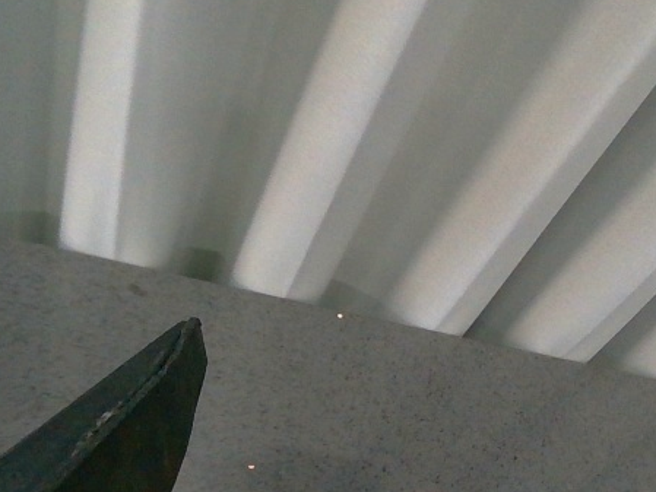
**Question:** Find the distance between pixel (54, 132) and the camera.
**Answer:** 45cm

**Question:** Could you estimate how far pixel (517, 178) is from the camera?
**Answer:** 45cm

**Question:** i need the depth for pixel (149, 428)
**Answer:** 8cm

